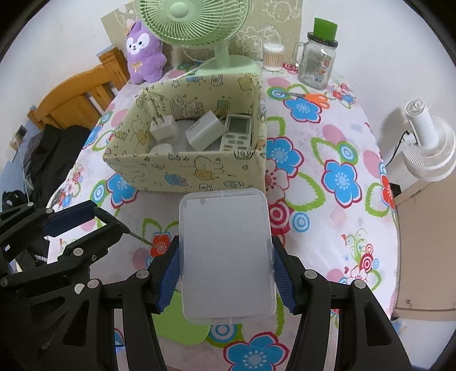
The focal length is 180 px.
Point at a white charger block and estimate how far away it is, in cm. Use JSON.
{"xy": [204, 133], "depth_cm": 24.3}
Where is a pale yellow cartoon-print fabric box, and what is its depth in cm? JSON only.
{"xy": [188, 171], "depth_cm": 18.2}
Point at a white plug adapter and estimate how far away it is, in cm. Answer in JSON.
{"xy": [164, 127], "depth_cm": 24.4}
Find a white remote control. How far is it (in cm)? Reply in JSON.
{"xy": [236, 134], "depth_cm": 25.3}
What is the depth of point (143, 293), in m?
0.063
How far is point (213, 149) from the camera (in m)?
0.265
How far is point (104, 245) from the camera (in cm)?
9.9
